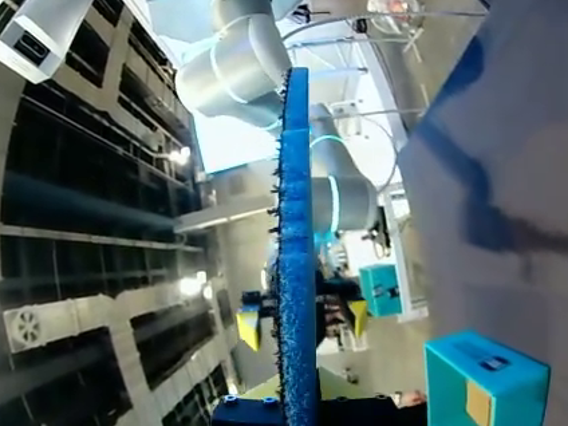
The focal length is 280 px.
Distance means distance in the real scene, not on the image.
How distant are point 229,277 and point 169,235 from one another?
2212 mm

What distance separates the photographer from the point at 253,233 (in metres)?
7.785

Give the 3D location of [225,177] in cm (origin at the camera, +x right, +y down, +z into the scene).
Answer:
(-149.7, -93.8, 718.8)

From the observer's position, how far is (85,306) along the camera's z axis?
402.4cm

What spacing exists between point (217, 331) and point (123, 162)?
17.965ft

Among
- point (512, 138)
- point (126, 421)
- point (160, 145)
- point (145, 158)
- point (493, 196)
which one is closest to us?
point (512, 138)

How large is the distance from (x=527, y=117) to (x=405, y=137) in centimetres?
248.9

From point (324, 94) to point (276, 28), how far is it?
3.488 metres

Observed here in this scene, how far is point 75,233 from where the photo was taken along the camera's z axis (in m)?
4.143

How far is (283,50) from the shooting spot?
39.8 centimetres

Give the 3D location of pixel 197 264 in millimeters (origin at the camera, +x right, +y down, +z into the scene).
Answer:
(-2524, 1429, 7874)

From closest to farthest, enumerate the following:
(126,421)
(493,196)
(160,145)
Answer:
1. (493,196)
2. (126,421)
3. (160,145)

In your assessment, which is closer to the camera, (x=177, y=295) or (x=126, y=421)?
(x=126, y=421)

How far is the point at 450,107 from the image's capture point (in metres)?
0.569

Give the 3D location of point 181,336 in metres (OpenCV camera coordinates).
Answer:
(-2.689, 3.048, 6.407)

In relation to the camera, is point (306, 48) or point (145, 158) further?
point (145, 158)

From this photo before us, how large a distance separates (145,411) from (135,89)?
749.5cm

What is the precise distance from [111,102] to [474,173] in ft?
22.418

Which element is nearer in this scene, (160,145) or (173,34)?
(173,34)

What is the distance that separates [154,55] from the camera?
625.0 centimetres

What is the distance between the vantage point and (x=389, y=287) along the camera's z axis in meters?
1.470

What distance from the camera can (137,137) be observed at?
19.812 feet

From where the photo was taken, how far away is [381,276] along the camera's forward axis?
150.0 centimetres
